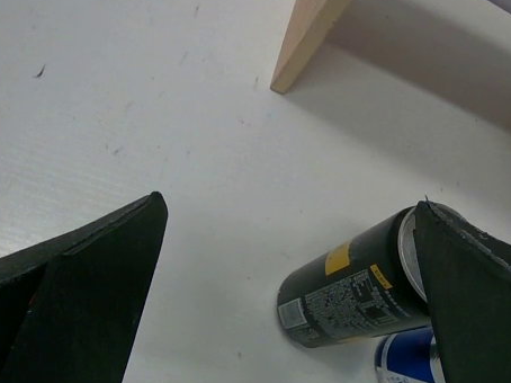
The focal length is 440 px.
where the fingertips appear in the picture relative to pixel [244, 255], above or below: Above
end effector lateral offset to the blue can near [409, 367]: Right by 7.4 cm
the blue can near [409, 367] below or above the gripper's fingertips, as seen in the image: Below
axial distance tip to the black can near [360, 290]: 0.8 cm
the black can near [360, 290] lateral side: Right
